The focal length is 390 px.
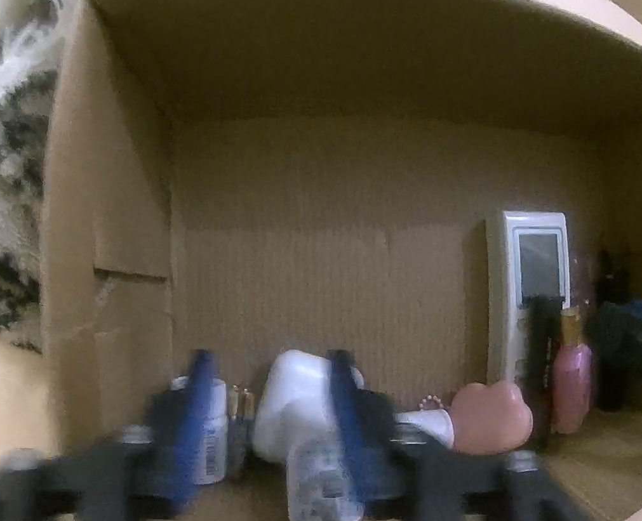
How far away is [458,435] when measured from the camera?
163mm

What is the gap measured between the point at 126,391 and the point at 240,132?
129mm

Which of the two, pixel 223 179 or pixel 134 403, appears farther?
pixel 223 179

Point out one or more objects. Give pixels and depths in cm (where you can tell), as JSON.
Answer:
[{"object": "small white labelled bottle", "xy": [211, 435]}, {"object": "cardboard box", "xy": [110, 181], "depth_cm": 10.9}]

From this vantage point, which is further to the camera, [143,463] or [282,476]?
[282,476]

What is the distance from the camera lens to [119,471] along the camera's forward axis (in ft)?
0.192

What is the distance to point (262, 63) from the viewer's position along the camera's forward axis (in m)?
0.133

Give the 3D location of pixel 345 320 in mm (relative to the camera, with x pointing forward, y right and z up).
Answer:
(181, 12, -28)

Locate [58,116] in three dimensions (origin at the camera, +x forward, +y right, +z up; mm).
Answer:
(76, -64, 36)

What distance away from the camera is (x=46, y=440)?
15.4 centimetres

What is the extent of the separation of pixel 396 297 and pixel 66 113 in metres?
0.156

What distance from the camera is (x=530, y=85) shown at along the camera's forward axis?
0.147m

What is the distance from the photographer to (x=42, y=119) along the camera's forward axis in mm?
133

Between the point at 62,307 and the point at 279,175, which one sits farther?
the point at 279,175

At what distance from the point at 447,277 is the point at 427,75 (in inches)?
3.78

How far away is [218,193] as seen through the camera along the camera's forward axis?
0.179 meters

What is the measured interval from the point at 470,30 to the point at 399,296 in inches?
4.79

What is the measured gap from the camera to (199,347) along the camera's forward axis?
17.3cm
